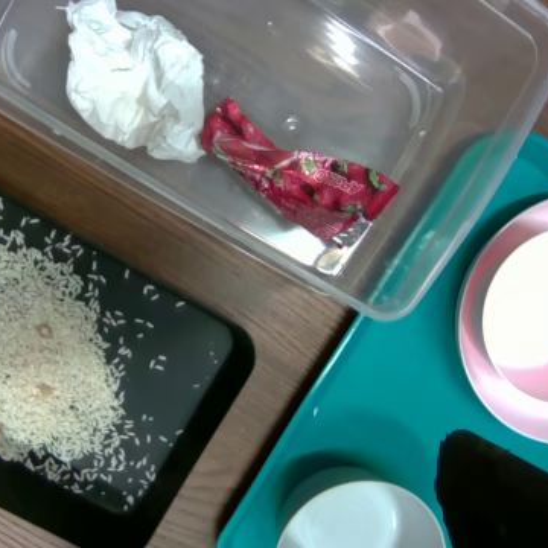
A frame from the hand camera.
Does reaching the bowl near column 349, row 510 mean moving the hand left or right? Right
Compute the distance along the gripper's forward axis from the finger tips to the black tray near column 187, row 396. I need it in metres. 0.218 metres
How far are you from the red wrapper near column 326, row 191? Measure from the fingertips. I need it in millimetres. 241 millimetres
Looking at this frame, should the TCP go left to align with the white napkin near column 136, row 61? Yes
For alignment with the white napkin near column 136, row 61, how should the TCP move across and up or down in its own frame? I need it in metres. 0.042 metres to the left, 0.057 metres up
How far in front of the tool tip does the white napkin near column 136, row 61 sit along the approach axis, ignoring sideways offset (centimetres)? 26.2 centimetres
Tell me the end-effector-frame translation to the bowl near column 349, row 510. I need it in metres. 0.111 metres to the right, 0.253 metres down, 0.187 metres forward
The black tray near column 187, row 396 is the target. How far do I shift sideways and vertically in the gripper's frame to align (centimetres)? 1.1 centimetres to the left, 16.9 centimetres down
